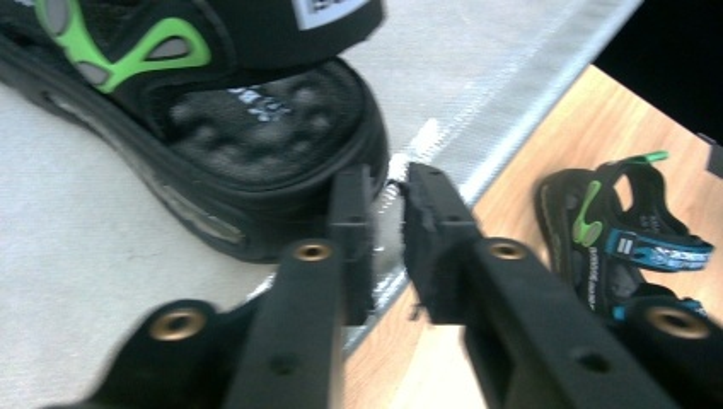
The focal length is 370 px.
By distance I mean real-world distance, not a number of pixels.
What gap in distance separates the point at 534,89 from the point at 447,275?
112 millimetres

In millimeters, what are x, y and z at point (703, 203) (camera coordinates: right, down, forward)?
(360, 0, 384)

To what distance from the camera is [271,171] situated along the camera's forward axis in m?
0.101

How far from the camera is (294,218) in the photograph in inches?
3.80

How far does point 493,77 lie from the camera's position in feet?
0.528

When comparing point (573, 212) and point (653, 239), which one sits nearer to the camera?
point (653, 239)

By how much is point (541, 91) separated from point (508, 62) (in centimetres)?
2.2

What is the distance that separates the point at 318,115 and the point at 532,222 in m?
0.298

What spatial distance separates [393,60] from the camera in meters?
0.165

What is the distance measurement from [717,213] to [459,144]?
0.412 m

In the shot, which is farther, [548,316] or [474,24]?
[474,24]

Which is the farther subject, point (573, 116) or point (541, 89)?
point (573, 116)

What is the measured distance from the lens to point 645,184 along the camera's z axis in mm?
296

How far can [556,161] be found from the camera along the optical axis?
1.253 ft

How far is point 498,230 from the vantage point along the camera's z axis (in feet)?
1.110

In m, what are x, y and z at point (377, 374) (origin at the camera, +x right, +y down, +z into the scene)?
(0.013, 0.127, 0.274)

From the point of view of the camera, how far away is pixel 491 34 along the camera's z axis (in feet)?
0.574

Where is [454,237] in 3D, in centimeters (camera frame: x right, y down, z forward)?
(2.0, 0.7, 7.9)

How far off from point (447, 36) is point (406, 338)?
21.7 cm

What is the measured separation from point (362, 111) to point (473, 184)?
0.046 meters

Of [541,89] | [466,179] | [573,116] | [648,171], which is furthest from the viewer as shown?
[573,116]

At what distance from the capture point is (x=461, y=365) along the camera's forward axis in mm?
285

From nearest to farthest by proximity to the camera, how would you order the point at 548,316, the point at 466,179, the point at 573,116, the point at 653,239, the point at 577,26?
the point at 548,316
the point at 466,179
the point at 577,26
the point at 653,239
the point at 573,116
